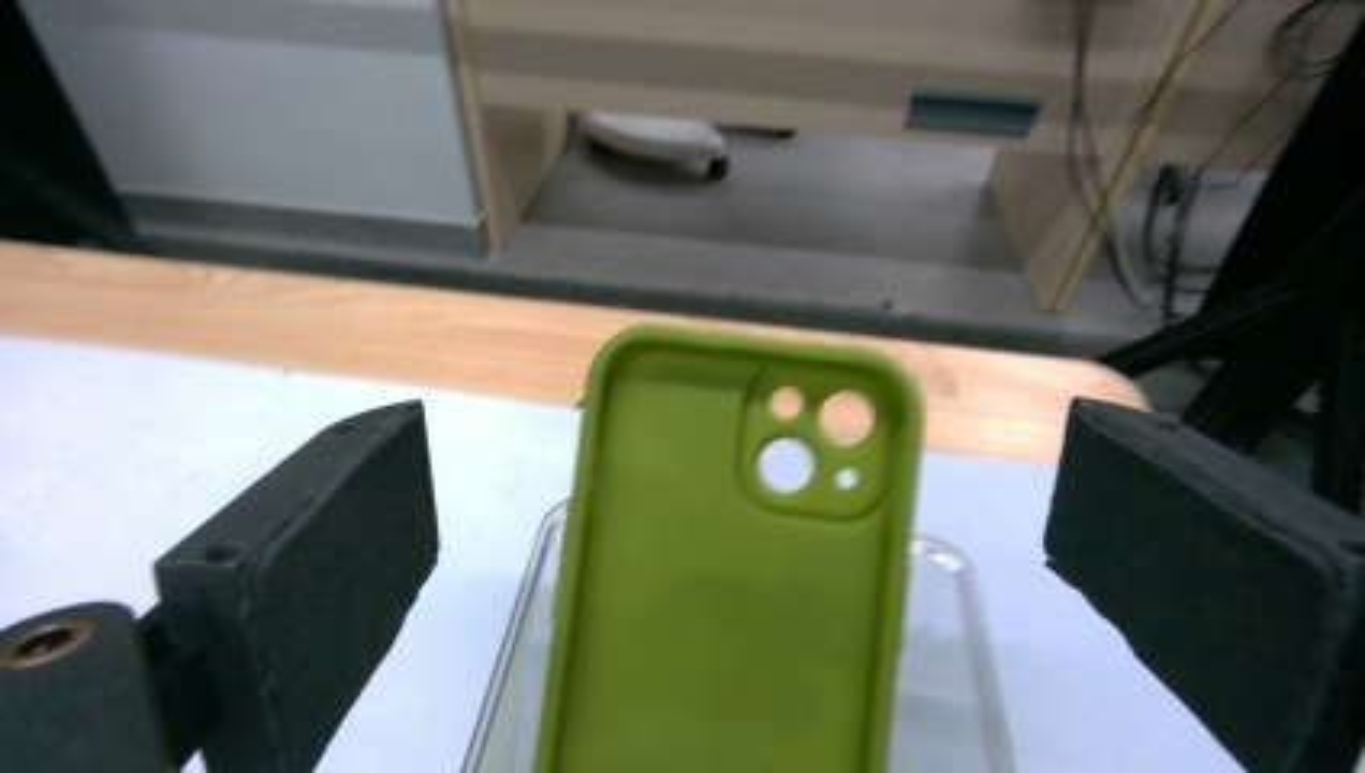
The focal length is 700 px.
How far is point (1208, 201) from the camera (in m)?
1.40
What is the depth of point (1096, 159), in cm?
120.8
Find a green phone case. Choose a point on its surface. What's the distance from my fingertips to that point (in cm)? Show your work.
Where the fingertips would meet: pixel (736, 426), depth ≈ 11.2 cm
Green phone case: pixel (732, 597), depth ≈ 15.9 cm
Forward = object depth - fingertip depth = 15.9 - 11.2 = 4.7 cm
Right of the fingertips ≈ 0.3 cm
Down from the fingertips ≈ 4.2 cm
Straight-line distance = √(forward² + right² + down²) = √(4.7² + 0.3² + 4.2²) = 6.3 cm
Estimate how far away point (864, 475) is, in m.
0.16
